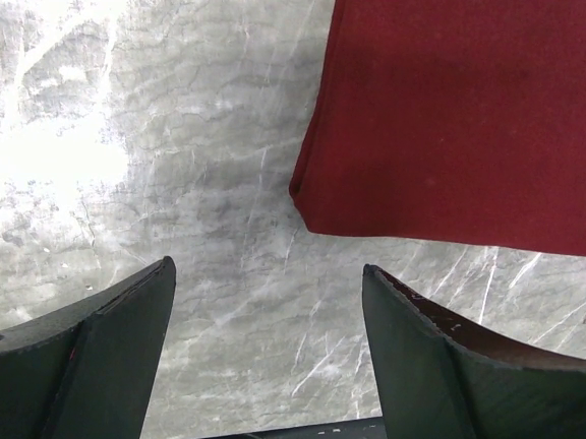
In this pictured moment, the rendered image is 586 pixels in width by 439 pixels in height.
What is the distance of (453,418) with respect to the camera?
70 mm

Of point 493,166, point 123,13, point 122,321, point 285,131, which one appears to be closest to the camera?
point 122,321

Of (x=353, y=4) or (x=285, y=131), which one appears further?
(x=285, y=131)

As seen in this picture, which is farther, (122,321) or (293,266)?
(293,266)

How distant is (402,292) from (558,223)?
6.72 inches

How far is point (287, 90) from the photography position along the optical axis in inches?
6.87

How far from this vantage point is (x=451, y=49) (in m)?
0.175

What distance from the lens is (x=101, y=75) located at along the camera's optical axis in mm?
156

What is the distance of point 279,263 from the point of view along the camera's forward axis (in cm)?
20.9

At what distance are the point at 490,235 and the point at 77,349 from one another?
0.701ft

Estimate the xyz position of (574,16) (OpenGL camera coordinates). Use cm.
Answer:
(12.7, 9.2, -18.3)

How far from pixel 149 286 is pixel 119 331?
2.2 cm

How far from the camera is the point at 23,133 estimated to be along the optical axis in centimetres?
15.8

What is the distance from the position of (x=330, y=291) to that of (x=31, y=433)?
0.171m

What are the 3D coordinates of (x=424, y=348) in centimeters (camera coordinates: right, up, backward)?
(2.8, -2.7, -8.4)

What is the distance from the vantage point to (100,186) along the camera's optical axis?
0.173 metres

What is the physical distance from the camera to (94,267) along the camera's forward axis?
0.187m

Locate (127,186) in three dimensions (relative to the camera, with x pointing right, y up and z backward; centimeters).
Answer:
(-7.4, 1.5, -17.5)

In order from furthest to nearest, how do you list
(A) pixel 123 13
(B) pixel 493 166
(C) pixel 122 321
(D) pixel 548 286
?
(D) pixel 548 286, (B) pixel 493 166, (A) pixel 123 13, (C) pixel 122 321

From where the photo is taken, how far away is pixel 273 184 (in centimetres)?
19.1

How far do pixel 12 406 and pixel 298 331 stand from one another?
180 mm

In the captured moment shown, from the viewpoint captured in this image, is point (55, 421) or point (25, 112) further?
point (25, 112)

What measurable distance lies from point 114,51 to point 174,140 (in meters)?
0.041
